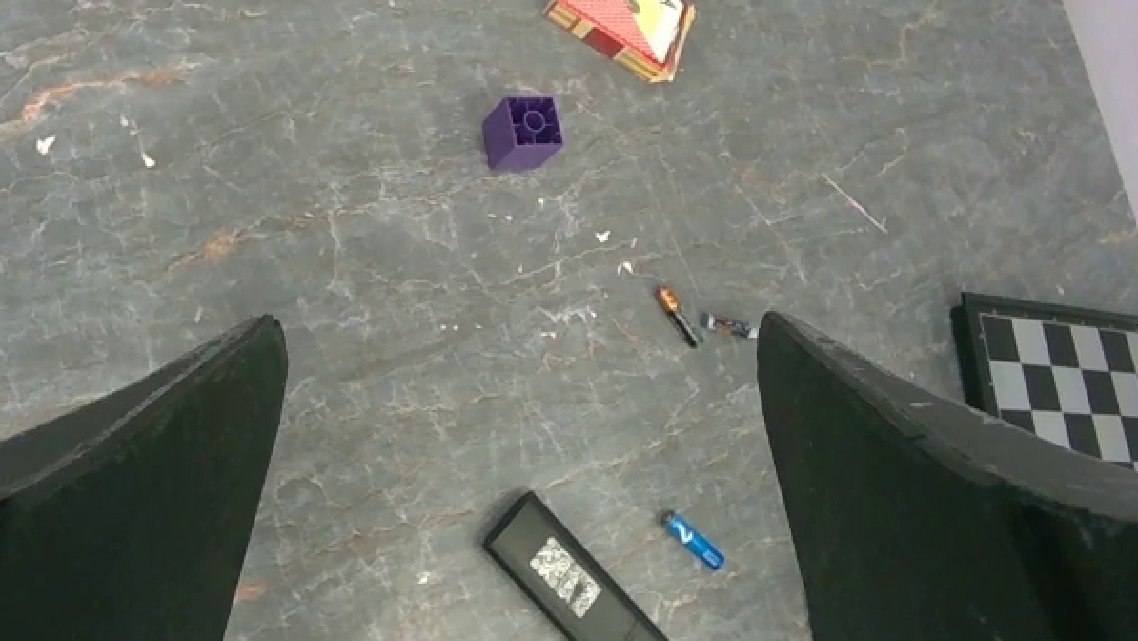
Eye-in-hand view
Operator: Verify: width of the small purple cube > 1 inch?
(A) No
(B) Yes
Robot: B
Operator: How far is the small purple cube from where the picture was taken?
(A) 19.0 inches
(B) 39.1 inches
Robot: A
